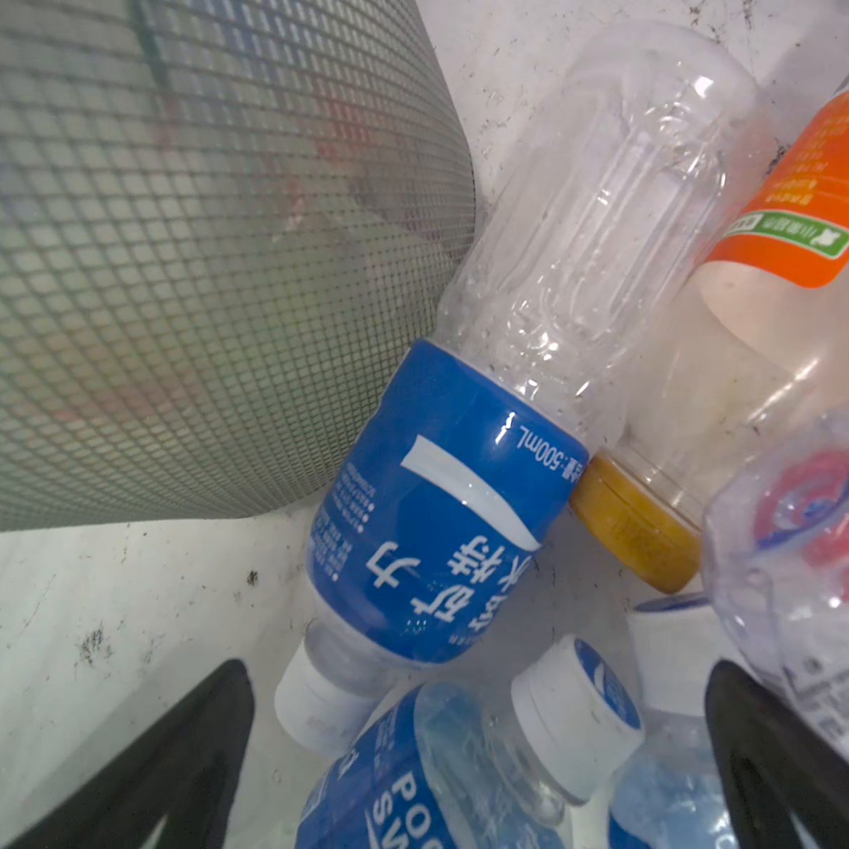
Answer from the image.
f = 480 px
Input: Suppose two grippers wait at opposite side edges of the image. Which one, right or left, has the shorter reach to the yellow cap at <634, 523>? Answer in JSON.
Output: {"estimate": "right"}
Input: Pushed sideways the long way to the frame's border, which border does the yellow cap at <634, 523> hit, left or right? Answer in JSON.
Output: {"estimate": "left"}
